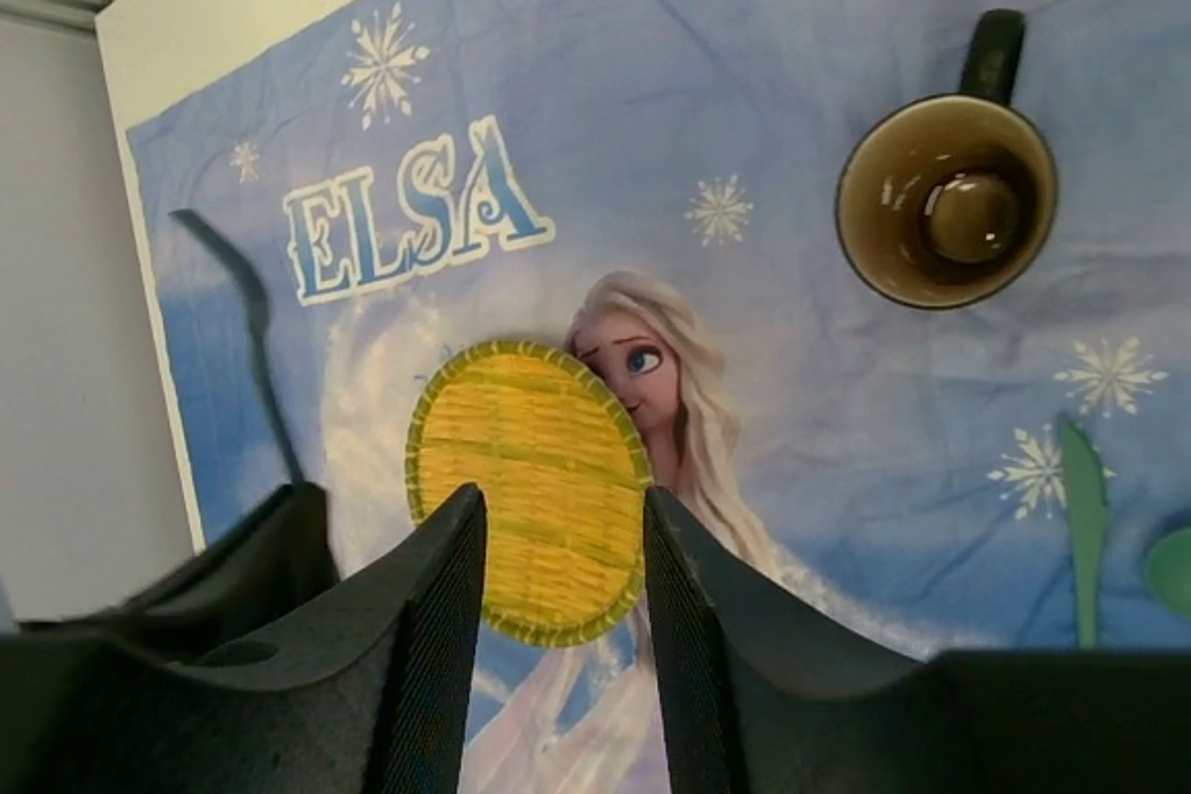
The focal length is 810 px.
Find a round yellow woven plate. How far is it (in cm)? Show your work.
Pixel: (515, 418)
Endpoints: (446, 362), (625, 615)
Span in the image = sqrt((625 - 446)**2 + (615 - 362)**2) = 310 px
Real span ~ 17.6 cm
Depth = focal length * real span / span in the image = 810 * 17.6 / 310 = 46.0 cm
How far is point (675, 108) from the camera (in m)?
0.390
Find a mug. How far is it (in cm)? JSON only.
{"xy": [948, 189], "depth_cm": 32.4}
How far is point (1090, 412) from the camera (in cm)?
31.0
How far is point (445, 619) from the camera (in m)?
0.099
